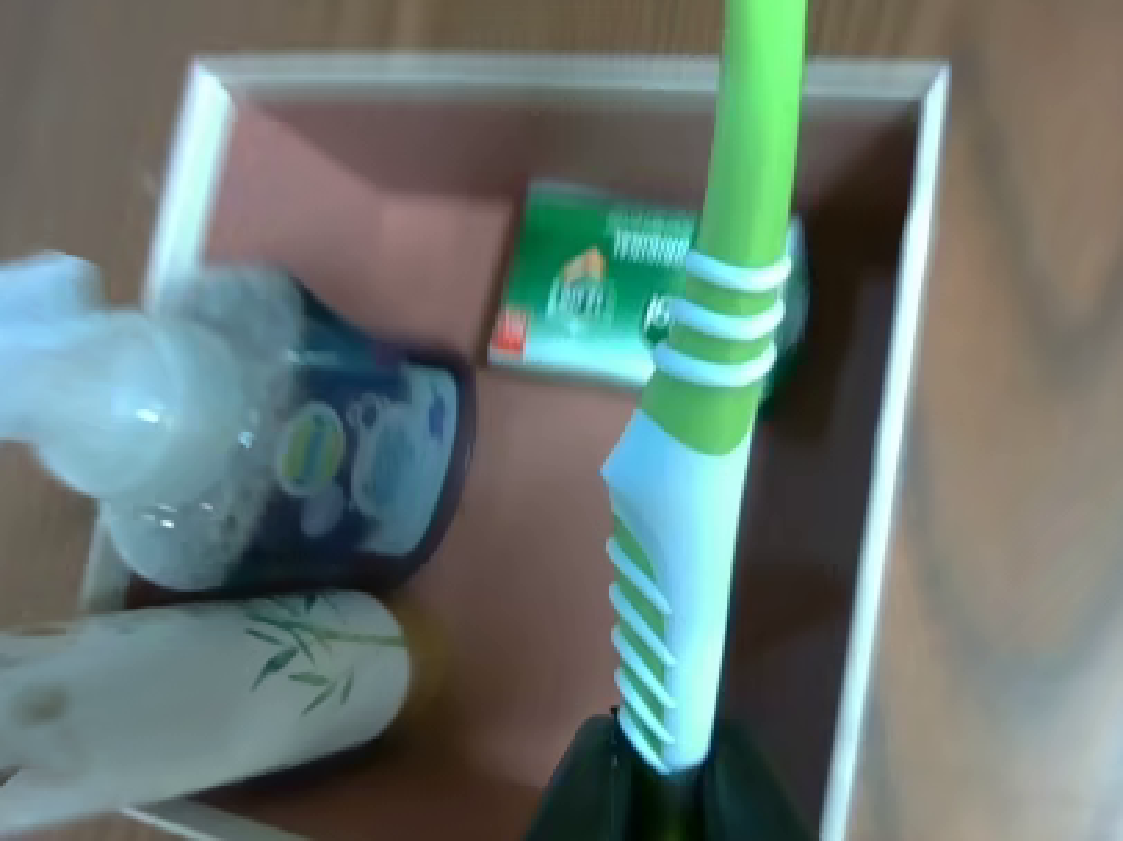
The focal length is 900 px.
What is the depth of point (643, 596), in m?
0.079
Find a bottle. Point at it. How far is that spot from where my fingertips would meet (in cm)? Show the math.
Where the fingertips would meet: at (638, 762), depth: about 9.5 cm
Bottle: at (258, 432), depth: about 20.3 cm
Forward = object depth - fingertip depth = 20.3 - 9.5 = 10.8 cm
Right of the fingertips: about -8.7 cm
Down from the fingertips: about -3.6 cm
Distance = sqrt(forward^2 + right^2 + down^2) = sqrt(10.8^2 + (-8.7)^2 + (-3.6)^2) = 14.3 cm
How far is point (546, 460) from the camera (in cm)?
29.2
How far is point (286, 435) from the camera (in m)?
0.210
